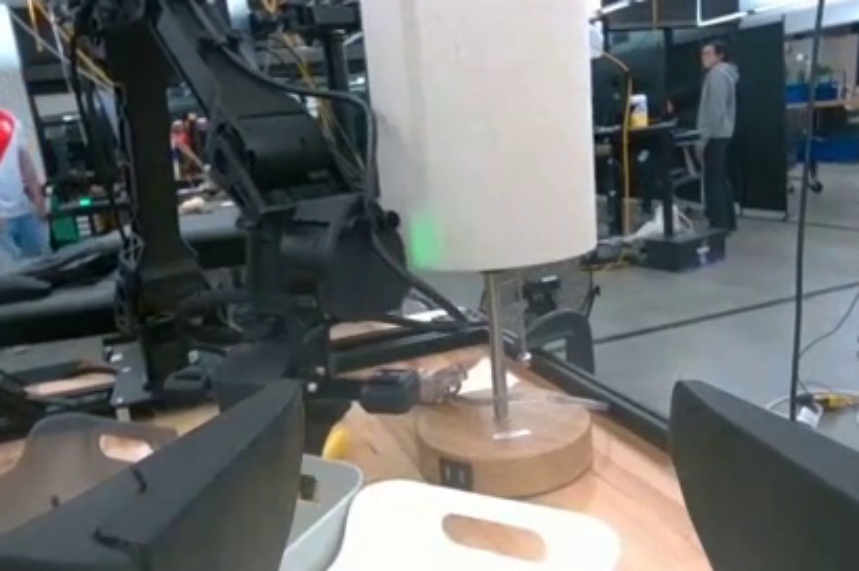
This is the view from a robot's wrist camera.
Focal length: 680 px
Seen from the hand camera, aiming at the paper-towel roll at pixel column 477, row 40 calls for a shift up.
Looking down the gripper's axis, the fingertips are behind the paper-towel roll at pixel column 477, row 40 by 327 mm.
